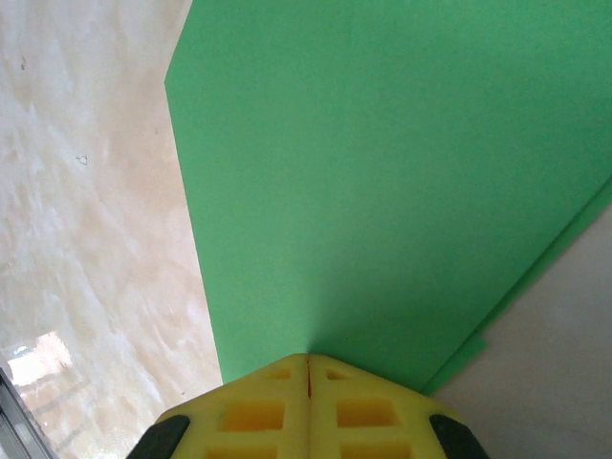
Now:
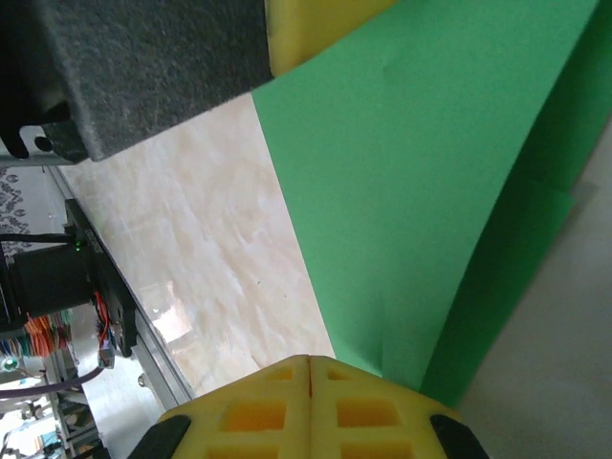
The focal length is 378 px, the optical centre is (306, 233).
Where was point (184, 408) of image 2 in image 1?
on the gripper
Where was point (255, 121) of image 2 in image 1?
[189, 227]
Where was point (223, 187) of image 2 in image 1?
[141, 283]
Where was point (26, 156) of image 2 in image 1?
moved
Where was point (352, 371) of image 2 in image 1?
on the gripper
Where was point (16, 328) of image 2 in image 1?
out of view
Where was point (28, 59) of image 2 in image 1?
out of view
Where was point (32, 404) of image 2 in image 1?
out of view
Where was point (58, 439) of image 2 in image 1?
out of view
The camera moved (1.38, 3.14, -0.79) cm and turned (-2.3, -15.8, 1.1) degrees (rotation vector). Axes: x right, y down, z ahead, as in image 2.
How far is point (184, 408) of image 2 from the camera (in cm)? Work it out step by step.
Match in image 1: it moves with the camera, so can't triangulate
Depth by eye ≈ 6.7 cm
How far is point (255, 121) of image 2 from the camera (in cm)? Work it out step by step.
Match in image 1: (189, 227)
Lens distortion: small
Corrected for the turn = (189, 227) rotated by (2.3, 15.8, -1.1) degrees = (296, 213)
Disparity in y = 213 − 121 = 92 px
Pixels from centre = 213 − 233 = -20 px
Depth = (focal length × move down − pixels from centre × move ahead) / disparity = (378 × 3.14 − (-20) × (-0.79)) / 92 = (1186.92 − 15.8) / 92 = 1171.12 / 92 = 12.7 cm
